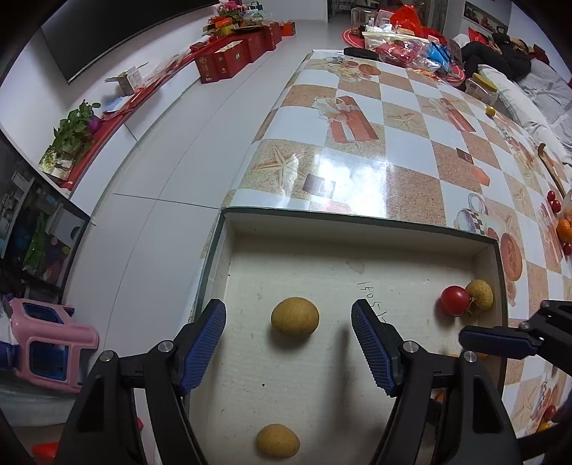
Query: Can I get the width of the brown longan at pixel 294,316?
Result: 2.7 cm
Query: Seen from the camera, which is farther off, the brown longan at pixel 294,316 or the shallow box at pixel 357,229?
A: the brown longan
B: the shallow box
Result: B
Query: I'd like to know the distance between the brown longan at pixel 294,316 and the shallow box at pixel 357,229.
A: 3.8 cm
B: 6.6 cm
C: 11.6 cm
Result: B
